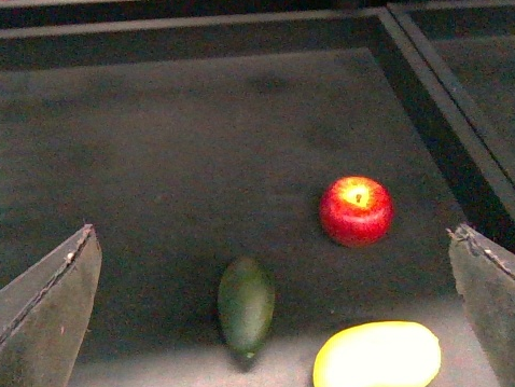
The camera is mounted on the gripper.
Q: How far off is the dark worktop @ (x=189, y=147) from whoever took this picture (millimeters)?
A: ~613 mm
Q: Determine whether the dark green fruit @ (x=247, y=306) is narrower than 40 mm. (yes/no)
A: no
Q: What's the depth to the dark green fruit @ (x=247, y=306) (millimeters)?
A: ~408 mm
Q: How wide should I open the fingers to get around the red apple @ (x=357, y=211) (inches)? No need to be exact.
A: ~3 in
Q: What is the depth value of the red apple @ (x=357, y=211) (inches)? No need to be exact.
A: ~19 in
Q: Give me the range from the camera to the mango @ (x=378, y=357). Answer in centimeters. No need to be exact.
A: ~38 cm
